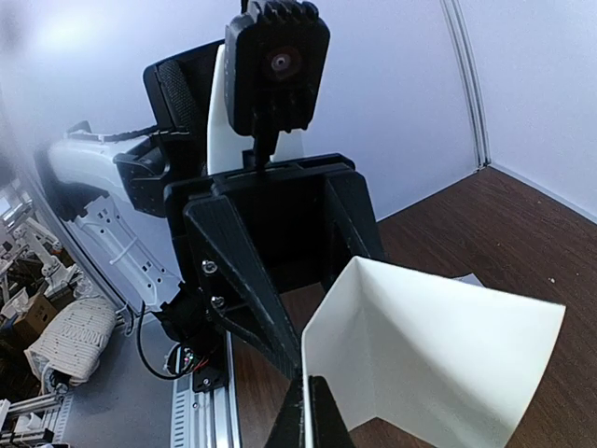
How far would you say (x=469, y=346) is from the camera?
0.083 metres

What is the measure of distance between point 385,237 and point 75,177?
559mm

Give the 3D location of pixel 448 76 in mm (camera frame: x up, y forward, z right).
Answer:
(342, 637, 341)

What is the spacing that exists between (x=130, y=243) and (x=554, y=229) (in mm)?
719

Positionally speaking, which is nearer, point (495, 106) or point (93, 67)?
point (93, 67)

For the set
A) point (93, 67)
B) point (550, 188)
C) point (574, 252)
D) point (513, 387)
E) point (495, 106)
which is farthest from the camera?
point (495, 106)

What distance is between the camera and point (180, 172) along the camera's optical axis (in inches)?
9.21

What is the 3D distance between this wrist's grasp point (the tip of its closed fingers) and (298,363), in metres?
0.011

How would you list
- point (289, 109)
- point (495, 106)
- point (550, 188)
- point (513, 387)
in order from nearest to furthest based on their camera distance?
point (513, 387)
point (289, 109)
point (550, 188)
point (495, 106)

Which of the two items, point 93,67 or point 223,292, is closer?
point 223,292

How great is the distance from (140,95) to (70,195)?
0.257 meters

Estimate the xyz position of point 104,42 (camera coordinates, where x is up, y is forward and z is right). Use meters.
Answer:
(0.337, 0.448, -0.372)

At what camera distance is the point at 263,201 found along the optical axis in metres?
0.145

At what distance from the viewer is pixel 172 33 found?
479mm

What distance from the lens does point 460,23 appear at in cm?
56.2

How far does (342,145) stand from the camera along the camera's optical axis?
657mm

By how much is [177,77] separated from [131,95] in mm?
439

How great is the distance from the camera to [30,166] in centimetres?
50.2

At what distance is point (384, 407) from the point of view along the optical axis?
0.126 meters

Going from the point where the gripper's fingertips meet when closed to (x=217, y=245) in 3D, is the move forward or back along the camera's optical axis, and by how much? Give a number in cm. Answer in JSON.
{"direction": "forward", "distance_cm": 2.4}

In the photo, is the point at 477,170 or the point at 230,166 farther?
the point at 477,170

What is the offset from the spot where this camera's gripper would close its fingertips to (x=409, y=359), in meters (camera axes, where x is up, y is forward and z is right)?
(0.004, 0.012, 0.037)

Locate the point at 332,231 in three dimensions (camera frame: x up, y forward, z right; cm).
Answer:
(-0.4, 14.8, 1.4)

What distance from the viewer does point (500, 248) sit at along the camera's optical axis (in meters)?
0.479

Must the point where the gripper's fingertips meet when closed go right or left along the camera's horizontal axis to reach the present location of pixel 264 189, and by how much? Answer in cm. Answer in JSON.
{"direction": "left", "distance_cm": 1.9}

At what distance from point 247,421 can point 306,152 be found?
0.509 meters

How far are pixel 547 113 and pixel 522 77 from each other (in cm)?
8.9
